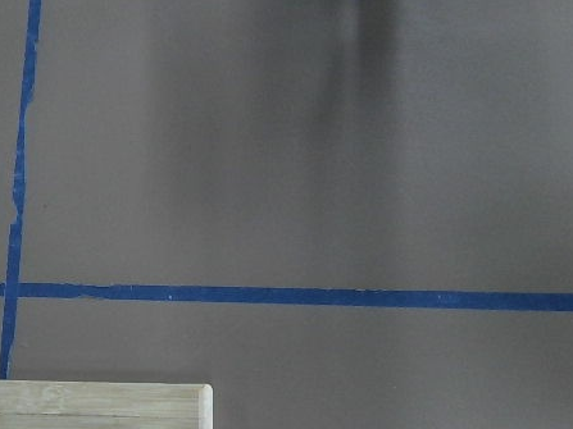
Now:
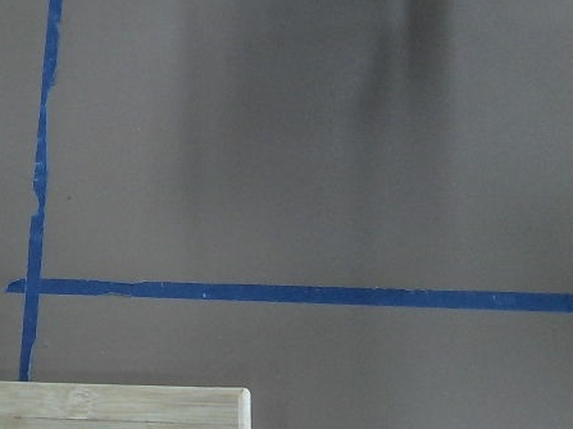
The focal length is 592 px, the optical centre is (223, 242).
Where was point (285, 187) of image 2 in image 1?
[245, 194]
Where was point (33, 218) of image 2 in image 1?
[12, 226]
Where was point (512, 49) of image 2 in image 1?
[456, 62]
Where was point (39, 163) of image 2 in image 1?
[17, 174]
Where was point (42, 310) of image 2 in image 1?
[20, 312]
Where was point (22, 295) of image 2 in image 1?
[1, 298]
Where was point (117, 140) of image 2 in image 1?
[90, 151]
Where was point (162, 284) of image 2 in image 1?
[131, 287]
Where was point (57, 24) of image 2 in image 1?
[35, 44]
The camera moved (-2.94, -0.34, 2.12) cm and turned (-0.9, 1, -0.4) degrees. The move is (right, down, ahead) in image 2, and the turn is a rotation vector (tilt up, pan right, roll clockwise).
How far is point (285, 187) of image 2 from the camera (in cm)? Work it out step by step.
Same point in image 1: (245, 194)
Lens distortion: small
Without the rotation = (245, 194) rotated by (0.9, -1, 0.4) degrees = (235, 185)
Parallax in x = 235 - 285 = -50 px
Pixels from centre = 235 - 223 = 12 px
Depth = (focal length · move right - pixels from centre · move ahead) / parallax = (592 · (-2.94) - 12 · 2.12) / (-50) = (-1740.48 - 25.44) / (-50) = -1765.92 / (-50) = 35.3 cm
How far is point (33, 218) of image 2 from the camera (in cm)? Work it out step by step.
Same point in image 1: (12, 226)
Lens distortion: small
Without the rotation = (12, 226) rotated by (0.9, -1, 0.4) degrees = (0, 215)
Parallax in x = 0 - 33 = -33 px
Pixels from centre = 0 - 223 = -223 px
Depth = (focal length · move right - pixels from centre · move ahead) / parallax = (592 · (-2.94) - (-223) · 2.12) / (-33) = (-1740.48 - (-472.76)) / (-33) = -1267.72 / (-33) = 38.4 cm
